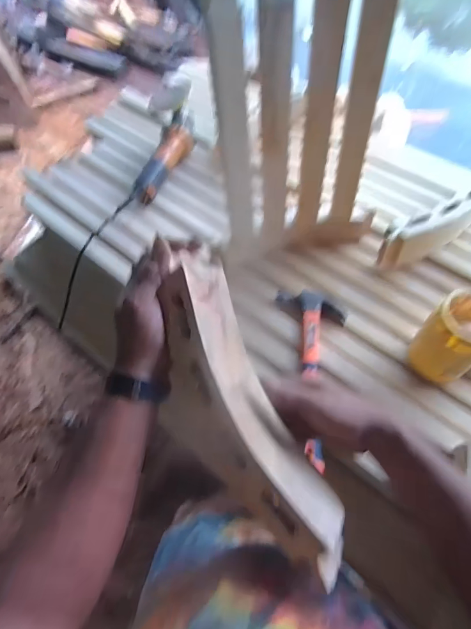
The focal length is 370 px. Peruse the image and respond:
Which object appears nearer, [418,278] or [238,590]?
[238,590]

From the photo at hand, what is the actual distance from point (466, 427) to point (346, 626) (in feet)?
1.247

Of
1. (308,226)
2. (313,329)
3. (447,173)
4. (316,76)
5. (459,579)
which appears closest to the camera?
(459,579)

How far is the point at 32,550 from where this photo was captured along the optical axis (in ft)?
1.095

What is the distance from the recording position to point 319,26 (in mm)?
455

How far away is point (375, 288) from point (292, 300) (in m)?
0.164

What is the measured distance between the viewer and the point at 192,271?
1.212ft

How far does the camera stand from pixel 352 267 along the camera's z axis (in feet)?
2.345

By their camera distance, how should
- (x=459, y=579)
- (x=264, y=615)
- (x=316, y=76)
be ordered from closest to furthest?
(x=264, y=615) → (x=459, y=579) → (x=316, y=76)

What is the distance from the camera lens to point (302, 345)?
63.0cm

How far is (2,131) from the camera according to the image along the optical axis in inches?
93.06

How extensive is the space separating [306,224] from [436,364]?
348 millimetres

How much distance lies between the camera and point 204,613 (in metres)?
0.301

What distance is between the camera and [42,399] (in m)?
1.617

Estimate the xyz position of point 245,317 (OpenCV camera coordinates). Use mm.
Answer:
(19, 5, 638)

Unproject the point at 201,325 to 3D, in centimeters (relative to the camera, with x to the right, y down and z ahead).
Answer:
(-3.2, 1.1, 35.8)

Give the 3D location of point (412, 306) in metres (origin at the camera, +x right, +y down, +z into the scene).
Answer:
(0.324, -0.014, 0.656)

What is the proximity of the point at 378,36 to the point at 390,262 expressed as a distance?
352 mm

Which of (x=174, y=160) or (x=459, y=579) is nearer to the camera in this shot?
(x=459, y=579)

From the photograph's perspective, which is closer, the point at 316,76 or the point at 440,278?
the point at 316,76

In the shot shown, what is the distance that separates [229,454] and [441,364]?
0.388 metres

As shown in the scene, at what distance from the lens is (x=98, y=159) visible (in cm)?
98.7

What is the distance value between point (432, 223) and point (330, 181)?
7.99 inches
